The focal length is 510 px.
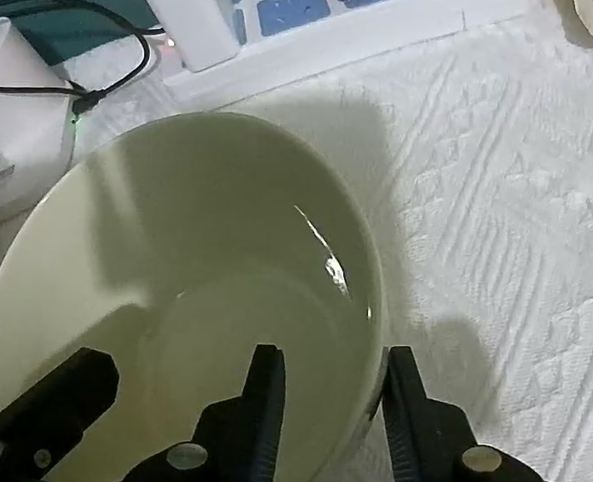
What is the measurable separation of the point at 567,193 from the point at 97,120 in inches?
9.56

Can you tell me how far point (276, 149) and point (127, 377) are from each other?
0.096m

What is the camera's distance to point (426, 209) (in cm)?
18.4

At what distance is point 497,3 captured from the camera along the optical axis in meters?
0.214

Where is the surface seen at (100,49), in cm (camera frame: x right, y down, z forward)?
(-12.9, -12.3, 30.1)

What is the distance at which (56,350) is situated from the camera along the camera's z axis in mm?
150

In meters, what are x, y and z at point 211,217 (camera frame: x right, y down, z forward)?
(-0.027, -0.007, 0.163)

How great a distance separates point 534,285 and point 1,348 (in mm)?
169

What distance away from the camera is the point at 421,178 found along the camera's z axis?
7.55 inches

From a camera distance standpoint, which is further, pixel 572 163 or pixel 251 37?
pixel 251 37

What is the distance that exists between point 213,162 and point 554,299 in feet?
0.382

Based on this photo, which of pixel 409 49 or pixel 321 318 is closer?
pixel 321 318

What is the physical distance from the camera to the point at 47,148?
0.869 ft

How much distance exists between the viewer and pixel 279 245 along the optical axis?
6.40 inches

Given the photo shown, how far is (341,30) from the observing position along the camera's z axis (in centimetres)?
22.1

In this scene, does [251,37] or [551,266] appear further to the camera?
[251,37]

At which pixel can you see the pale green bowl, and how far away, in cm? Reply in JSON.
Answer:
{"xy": [179, 281], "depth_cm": 17.7}

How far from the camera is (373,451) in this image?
0.486ft
